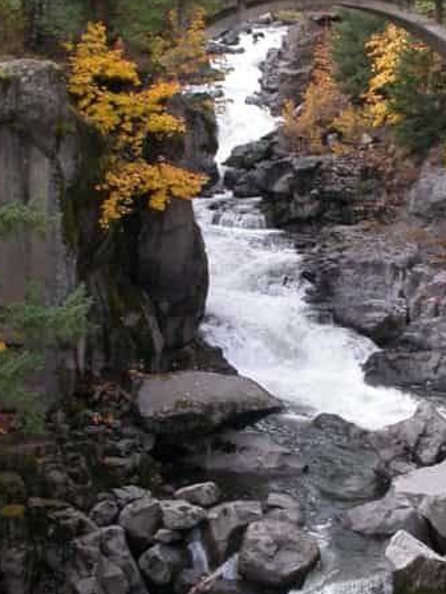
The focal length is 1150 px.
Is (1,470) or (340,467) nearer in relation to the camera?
(1,470)

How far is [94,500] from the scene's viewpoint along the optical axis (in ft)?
55.3

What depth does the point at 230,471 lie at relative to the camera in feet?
62.6

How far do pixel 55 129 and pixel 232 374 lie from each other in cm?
634

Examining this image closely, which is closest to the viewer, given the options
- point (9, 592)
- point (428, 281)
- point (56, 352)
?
point (9, 592)

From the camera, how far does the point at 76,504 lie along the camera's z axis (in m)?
16.6

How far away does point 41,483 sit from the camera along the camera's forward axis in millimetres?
16607

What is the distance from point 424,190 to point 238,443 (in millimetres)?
12131

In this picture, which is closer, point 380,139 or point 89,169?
point 89,169

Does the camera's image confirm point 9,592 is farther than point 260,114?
No

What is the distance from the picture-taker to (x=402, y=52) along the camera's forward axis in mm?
31199

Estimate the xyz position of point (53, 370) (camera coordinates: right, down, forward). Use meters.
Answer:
(-2.74, 1.21, 18.89)

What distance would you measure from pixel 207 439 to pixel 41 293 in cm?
384

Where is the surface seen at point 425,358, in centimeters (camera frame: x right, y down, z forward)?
(436, 133, 2449)

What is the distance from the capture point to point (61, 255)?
18.9 metres

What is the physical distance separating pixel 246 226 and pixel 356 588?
668 inches

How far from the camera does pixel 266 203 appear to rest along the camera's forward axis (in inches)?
1237

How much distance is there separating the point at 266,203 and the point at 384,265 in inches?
203

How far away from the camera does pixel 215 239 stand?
28.9 metres

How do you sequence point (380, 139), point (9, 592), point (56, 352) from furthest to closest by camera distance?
point (380, 139)
point (56, 352)
point (9, 592)

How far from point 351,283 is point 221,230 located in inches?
165

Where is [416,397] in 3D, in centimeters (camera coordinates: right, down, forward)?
(390, 203, 2296)

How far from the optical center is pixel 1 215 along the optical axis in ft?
46.2
